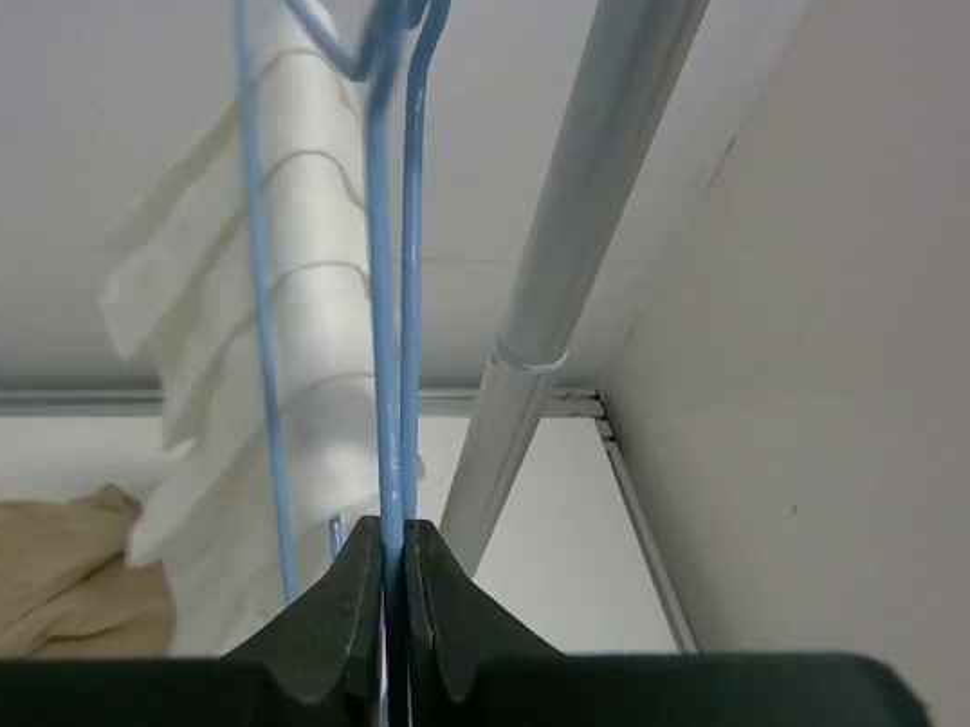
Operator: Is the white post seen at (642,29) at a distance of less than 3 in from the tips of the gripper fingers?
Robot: No.
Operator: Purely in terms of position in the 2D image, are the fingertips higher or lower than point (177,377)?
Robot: Lower.
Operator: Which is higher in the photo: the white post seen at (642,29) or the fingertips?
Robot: The white post seen at (642,29).
